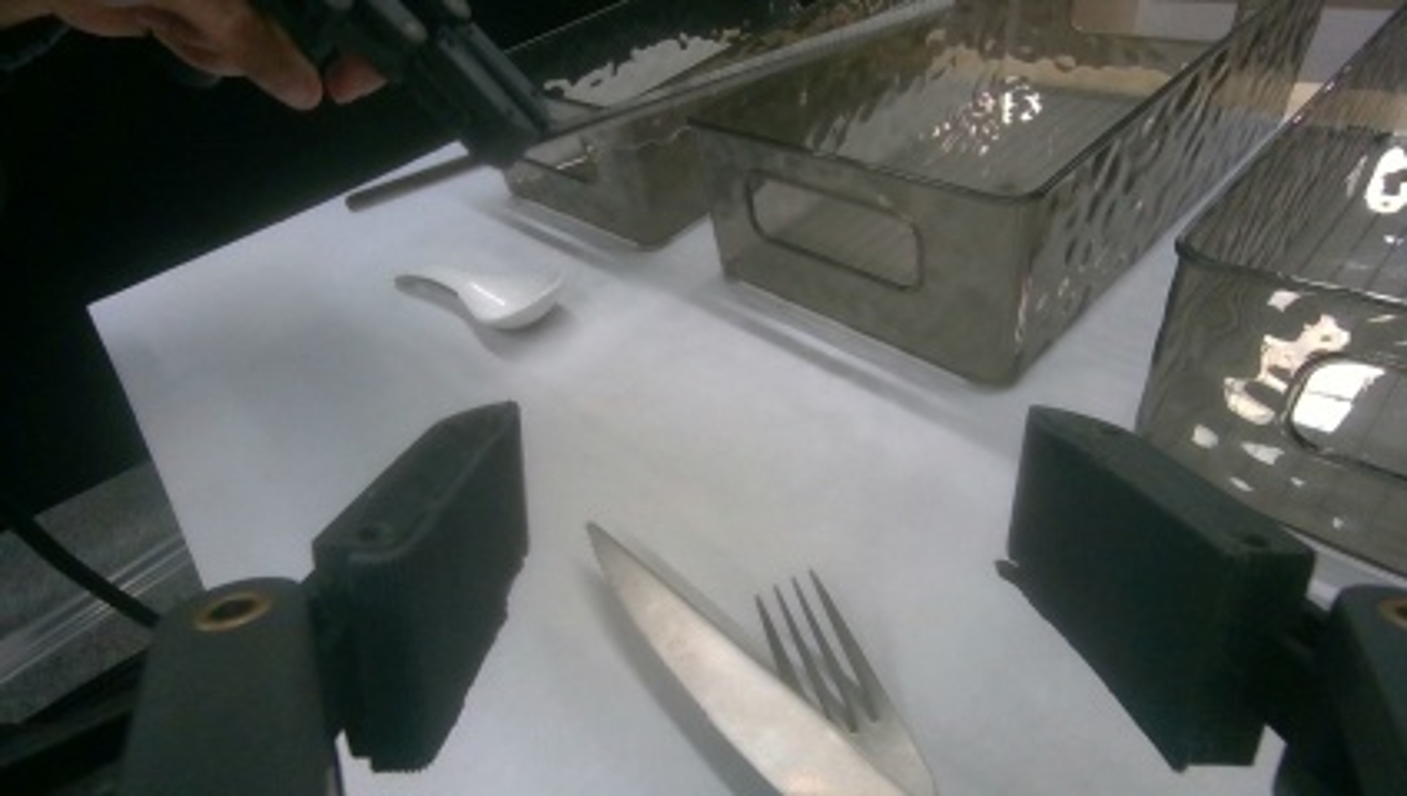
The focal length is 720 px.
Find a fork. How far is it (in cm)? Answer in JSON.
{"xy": [847, 698], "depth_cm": 18.6}
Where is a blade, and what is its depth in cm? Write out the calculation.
Location: (784, 737)
Endpoints: (700, 706), (751, 653)
Size in the image = sqrt((751 - 700)**2 + (706 - 653)**2) = 74 px
Physical size ~ 1.8 cm
Depth = focal length * physical size / size in the image = 720 * 1.8 / 74 = 17.5 cm
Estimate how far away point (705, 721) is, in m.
0.19
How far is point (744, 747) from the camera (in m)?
0.17
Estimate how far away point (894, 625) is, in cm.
20.1
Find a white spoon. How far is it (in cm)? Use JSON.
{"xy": [506, 293], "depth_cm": 35.2}
